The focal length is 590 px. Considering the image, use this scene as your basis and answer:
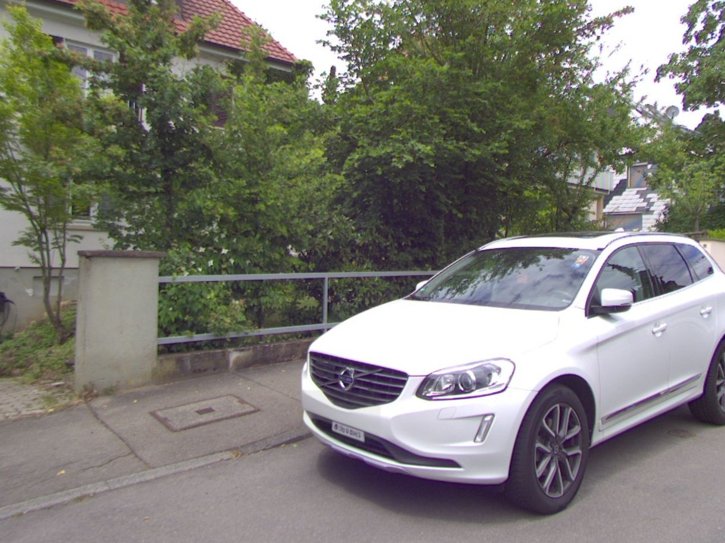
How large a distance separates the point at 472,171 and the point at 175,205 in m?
4.81

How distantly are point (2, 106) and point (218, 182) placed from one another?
4064mm

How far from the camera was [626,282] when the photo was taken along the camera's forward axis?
490cm

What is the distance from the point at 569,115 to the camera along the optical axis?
33.6 ft

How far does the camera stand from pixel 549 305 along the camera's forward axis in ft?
12.8

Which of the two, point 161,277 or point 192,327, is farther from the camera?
point 192,327

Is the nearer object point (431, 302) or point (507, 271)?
point (431, 302)

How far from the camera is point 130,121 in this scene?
6.74 metres

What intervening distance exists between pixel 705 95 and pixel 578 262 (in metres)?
22.7

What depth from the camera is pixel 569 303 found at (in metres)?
3.98

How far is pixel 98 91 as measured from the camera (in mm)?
6907

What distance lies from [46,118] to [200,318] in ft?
9.00

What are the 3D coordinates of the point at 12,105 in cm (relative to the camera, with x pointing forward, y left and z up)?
(881, 542, 246)

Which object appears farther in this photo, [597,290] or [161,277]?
[161,277]

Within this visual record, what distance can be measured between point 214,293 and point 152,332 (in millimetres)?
877

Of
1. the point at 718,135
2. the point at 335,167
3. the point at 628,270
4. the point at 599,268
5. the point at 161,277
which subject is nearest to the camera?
the point at 599,268

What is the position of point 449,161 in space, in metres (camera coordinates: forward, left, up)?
(8.74, -1.28, 1.58)

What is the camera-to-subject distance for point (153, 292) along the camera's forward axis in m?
6.89

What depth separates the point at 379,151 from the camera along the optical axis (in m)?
7.73

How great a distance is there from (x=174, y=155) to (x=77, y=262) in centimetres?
910

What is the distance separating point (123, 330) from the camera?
576 centimetres

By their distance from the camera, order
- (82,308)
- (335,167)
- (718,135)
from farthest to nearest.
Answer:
(718,135) → (335,167) → (82,308)

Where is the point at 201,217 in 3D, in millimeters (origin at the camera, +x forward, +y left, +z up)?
(7120, 1980, 644)
